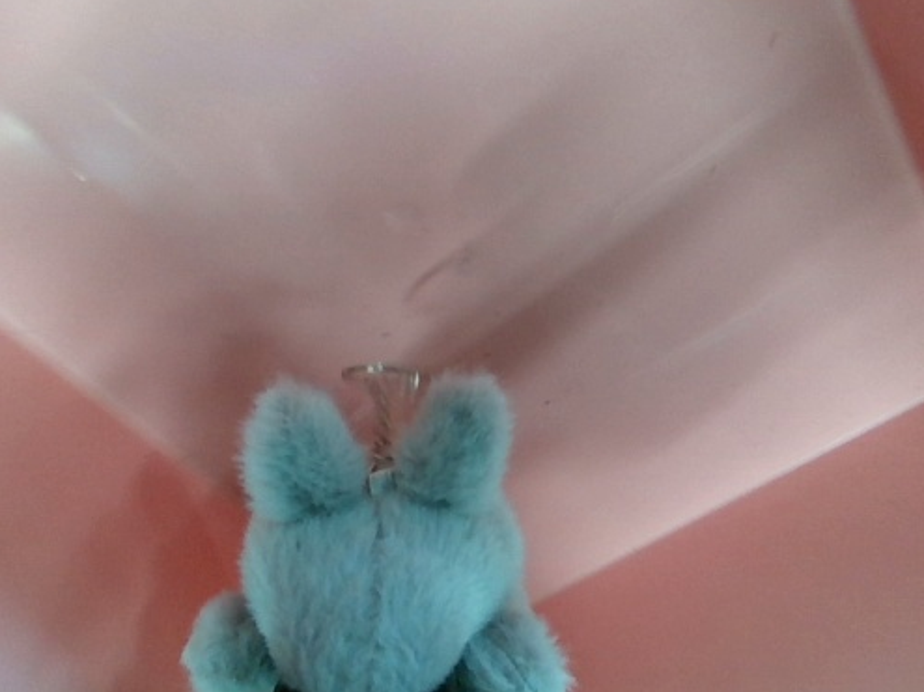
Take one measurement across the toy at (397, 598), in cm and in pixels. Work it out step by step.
Physical span ≈ 7.3 cm
Opposite edges: (186, 647), (521, 571)
Span in pixels = √((521 − 186)² + (647 − 571)²) = 344 px
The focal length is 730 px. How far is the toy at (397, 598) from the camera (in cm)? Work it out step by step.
Distance from the camera = focal length × physical span / span in pixels = 730 × 7.3 / 344 = 15.5 cm
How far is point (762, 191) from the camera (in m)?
0.190
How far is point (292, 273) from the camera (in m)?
0.201
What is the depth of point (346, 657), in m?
0.132
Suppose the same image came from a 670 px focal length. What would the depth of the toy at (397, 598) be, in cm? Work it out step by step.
Distance from the camera = focal length × physical span / span in pixels = 670 × 7.3 / 344 = 14.2 cm
